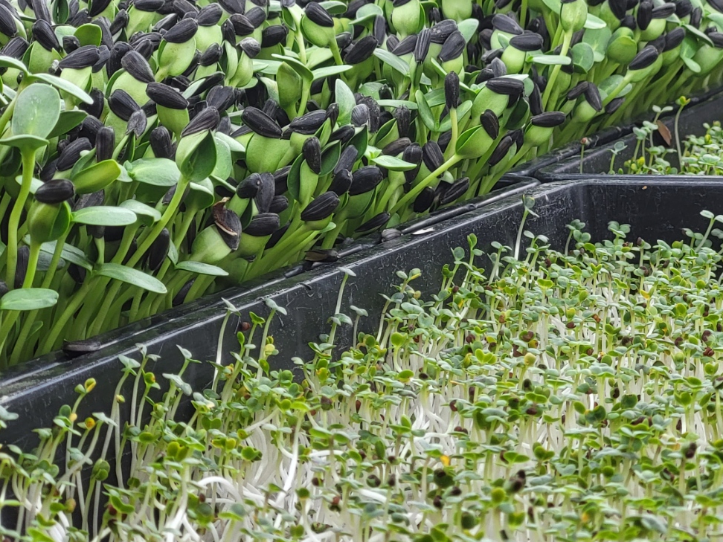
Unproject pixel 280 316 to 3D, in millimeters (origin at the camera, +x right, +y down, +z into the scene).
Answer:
(-71, 40, 1163)

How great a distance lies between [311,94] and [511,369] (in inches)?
17.7

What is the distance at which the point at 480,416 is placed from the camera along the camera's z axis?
3.04 ft

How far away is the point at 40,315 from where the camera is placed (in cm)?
108

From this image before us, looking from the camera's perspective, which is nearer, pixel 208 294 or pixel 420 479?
pixel 420 479

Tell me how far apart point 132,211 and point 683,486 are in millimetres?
442

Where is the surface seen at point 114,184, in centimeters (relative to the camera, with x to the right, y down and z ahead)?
(-21, -7, 111)

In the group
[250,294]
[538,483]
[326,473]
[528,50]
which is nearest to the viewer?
[538,483]

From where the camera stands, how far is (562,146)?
71.1 inches

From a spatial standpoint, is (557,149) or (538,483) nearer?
(538,483)

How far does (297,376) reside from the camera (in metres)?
1.19

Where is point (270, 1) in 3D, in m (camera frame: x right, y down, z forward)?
(-0.12, -0.36, 1.73)

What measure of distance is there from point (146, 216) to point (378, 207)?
36 centimetres

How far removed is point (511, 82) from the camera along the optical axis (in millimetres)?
1451

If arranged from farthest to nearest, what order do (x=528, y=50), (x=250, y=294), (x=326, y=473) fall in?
1. (x=528, y=50)
2. (x=250, y=294)
3. (x=326, y=473)

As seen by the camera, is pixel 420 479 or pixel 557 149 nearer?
pixel 420 479

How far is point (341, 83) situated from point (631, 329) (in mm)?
380

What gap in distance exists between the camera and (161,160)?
1052 millimetres

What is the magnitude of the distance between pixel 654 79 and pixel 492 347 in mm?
951

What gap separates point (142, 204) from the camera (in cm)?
100

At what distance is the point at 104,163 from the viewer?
3.27 ft

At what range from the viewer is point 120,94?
1107mm

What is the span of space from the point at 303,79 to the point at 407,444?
43cm
